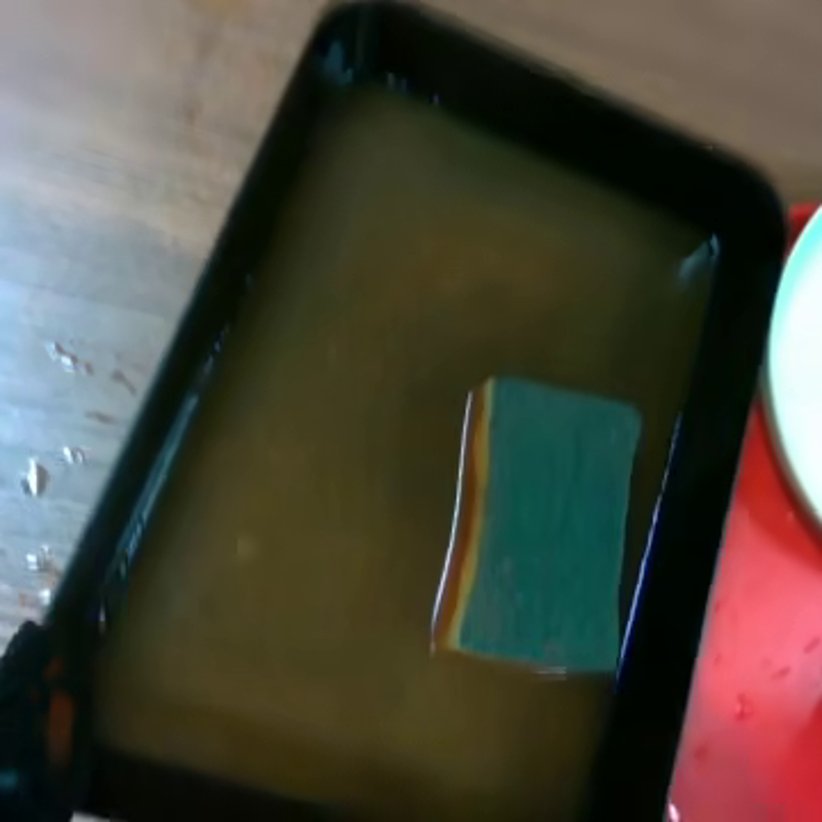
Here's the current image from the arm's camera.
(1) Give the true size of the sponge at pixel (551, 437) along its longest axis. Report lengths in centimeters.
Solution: 9.3 cm
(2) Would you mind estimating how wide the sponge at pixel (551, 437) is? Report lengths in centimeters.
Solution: 5.8 cm
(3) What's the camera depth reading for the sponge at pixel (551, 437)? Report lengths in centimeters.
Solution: 25.6 cm
